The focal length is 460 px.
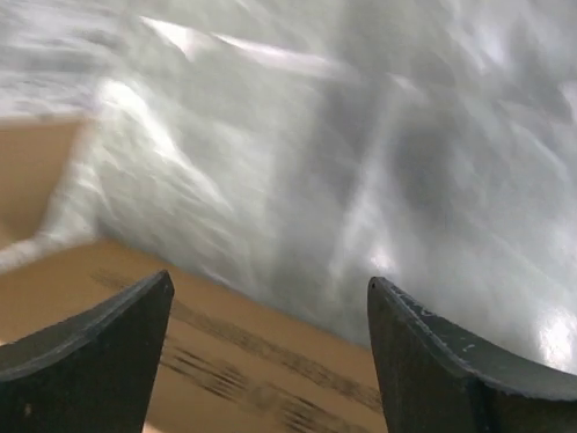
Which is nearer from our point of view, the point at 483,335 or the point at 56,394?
the point at 56,394

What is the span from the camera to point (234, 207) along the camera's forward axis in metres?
0.224

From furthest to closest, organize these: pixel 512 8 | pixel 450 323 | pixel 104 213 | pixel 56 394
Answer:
pixel 104 213
pixel 512 8
pixel 450 323
pixel 56 394

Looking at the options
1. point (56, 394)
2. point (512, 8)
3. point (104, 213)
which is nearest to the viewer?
point (56, 394)

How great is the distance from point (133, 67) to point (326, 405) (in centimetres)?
18.1

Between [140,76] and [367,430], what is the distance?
191 mm

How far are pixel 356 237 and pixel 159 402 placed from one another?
0.347ft

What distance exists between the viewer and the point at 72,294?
0.646 ft

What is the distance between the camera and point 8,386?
6.4 cm

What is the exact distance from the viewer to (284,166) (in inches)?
8.24

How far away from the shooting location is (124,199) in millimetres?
248

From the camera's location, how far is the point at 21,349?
8.4cm

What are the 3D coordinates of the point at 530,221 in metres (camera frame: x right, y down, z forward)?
(0.094, 0.002, 0.176)

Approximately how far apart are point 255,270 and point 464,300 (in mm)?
98

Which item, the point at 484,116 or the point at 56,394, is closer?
the point at 56,394

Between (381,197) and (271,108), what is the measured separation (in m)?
0.063

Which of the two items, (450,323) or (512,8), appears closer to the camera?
(450,323)

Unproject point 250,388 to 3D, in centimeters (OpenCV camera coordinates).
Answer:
(-1.4, 6.5, 16.8)

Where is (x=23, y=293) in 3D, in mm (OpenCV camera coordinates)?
(-111, 32, 188)

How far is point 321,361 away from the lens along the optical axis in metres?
0.195

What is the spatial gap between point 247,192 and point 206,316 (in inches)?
2.41

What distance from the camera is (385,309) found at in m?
0.126

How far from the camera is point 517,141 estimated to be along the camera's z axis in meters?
0.172
